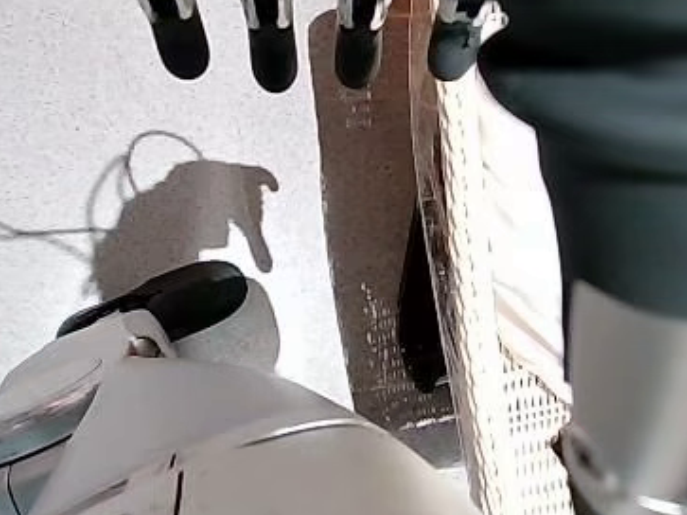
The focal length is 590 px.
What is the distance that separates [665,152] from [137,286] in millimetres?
522

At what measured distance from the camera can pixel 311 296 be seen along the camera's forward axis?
57.8 cm

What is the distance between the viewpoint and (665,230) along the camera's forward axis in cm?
7.6

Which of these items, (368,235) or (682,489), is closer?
(682,489)

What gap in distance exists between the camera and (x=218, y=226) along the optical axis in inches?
21.54

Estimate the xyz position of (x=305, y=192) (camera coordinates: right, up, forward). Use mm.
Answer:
(-37, 63, 564)

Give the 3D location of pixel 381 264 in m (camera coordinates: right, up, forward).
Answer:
(0.035, -0.006, 0.580)

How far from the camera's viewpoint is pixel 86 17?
0.499m

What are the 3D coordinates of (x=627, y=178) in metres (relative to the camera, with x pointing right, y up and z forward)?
(0.033, 0.009, 0.073)

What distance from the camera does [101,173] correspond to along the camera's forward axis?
51.5cm

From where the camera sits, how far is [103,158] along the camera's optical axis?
0.514 m

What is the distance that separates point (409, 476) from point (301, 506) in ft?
0.073

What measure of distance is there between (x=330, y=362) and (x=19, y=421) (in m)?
0.376

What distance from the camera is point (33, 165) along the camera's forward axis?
0.501 m

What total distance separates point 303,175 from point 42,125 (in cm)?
23.9

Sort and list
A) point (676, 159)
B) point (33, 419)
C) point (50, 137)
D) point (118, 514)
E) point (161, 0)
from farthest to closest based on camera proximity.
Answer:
point (50, 137) → point (33, 419) → point (161, 0) → point (118, 514) → point (676, 159)

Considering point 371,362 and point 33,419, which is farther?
point 371,362

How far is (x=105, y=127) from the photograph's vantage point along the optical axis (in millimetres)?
512

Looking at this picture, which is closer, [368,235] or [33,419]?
[33,419]

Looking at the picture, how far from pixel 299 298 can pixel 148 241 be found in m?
0.154

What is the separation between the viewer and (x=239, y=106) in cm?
53.8

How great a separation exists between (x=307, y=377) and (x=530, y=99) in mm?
536

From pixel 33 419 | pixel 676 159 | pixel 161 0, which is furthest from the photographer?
pixel 33 419
